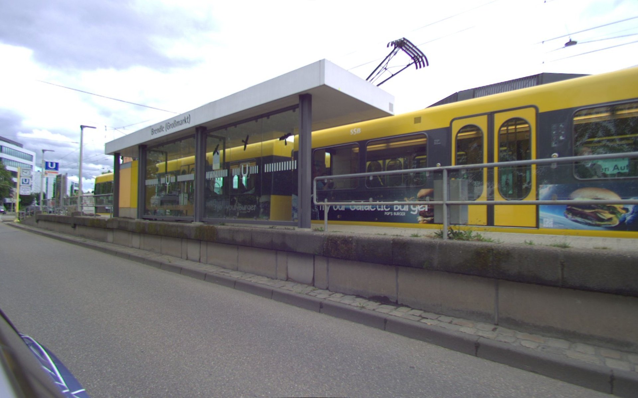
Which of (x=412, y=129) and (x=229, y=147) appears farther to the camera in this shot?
(x=229, y=147)

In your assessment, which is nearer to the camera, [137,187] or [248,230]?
[248,230]

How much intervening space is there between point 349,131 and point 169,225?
5141 mm

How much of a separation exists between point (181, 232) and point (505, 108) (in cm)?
741

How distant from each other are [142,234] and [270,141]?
4.63 m

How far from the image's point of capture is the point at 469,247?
12.0 ft

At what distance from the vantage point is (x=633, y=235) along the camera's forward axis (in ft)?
15.4

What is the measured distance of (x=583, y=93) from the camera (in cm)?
521

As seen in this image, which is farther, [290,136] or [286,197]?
[286,197]

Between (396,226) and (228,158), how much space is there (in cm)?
680

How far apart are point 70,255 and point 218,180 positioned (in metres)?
5.83

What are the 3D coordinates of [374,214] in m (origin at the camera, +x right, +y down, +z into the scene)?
(1.36, 0.37, 7.50)

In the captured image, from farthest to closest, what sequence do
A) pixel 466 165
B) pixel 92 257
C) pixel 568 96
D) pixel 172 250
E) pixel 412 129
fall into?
pixel 92 257 > pixel 172 250 > pixel 412 129 > pixel 568 96 > pixel 466 165

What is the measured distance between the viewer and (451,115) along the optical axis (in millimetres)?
6496

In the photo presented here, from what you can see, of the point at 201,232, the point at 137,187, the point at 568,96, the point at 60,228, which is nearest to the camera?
the point at 568,96

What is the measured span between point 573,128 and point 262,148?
7.66 metres

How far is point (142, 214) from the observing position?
10.4 meters

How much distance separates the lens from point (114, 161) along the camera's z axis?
11985 millimetres

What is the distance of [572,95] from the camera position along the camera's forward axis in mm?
5281

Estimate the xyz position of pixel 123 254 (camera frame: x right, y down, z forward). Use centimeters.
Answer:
(-544, 158, 946)

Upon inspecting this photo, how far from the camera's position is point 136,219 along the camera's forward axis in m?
10.6

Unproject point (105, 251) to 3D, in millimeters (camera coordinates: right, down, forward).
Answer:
(-6497, 1630, 10311)

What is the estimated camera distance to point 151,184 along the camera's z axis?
10.1m
